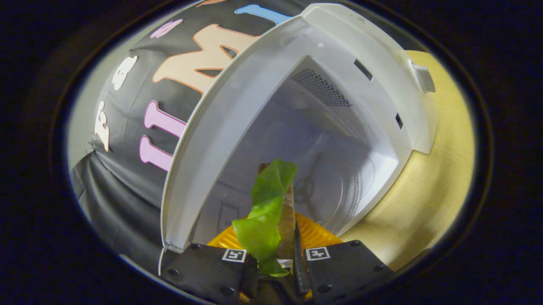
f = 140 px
the spot at 381,157 or the spot at 173,172 in front = spot at 173,172
the spot at 364,164 depth (m) = 0.165
the spot at 266,239 depth (from camera) (m) = 0.073
real distance the spot at 381,157 to the spot at 173,172 (m) = 0.232
depth reading for the spot at 257,247 (m) = 0.067
the spot at 274,231 depth (m) = 0.079
line length the spot at 257,247 to the spot at 274,231 (m) = 0.018
